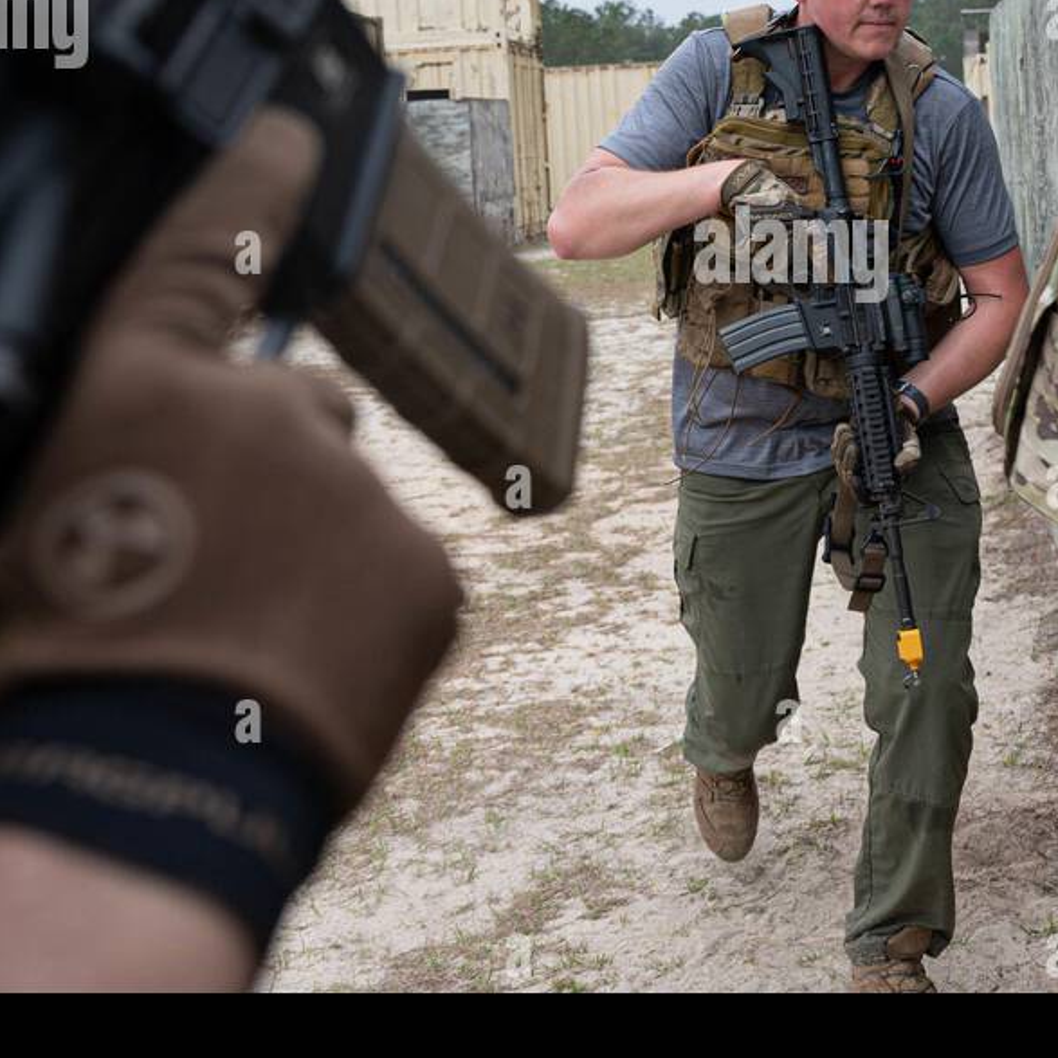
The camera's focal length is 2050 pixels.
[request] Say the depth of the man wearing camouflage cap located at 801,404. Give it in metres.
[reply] 3.19
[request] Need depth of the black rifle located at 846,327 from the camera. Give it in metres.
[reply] 3.10
